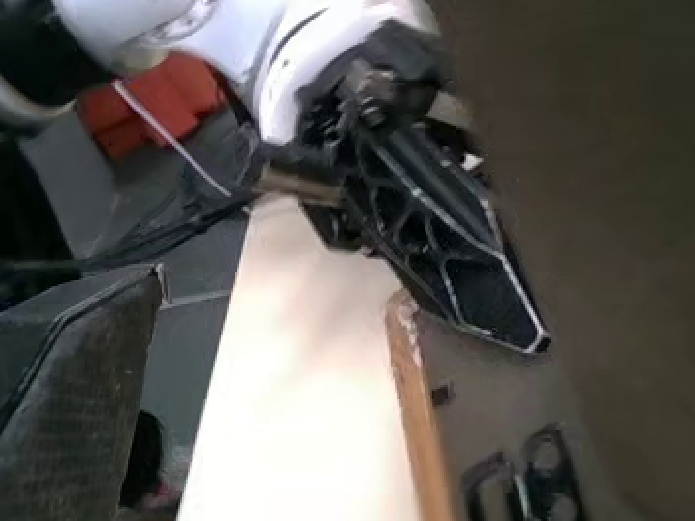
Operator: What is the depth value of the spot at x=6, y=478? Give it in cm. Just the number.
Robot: 6.2
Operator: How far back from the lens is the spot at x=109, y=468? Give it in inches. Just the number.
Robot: 3.2
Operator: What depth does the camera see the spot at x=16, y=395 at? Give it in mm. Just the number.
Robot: 66
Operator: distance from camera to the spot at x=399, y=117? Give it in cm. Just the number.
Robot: 18.6
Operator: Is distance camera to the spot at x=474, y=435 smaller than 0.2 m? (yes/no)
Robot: yes
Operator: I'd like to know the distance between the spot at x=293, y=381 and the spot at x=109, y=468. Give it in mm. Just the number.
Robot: 199
